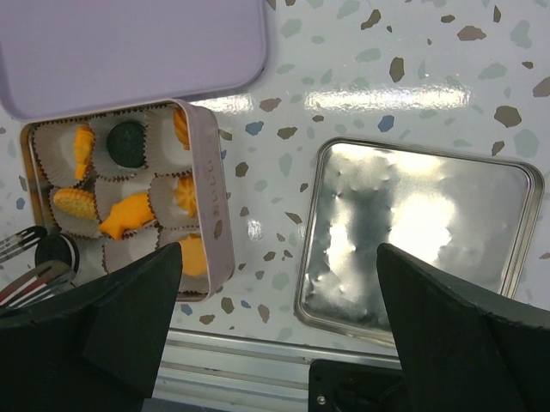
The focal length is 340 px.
How far ahead of the fingertips is the black cookie at <126, 136>, measured along the gripper's pointing direction, in centimetres? Write numbers in words.
nineteen centimetres
Does the black cookie at <126, 136> appear on the left or right relative to the tool tip?
left
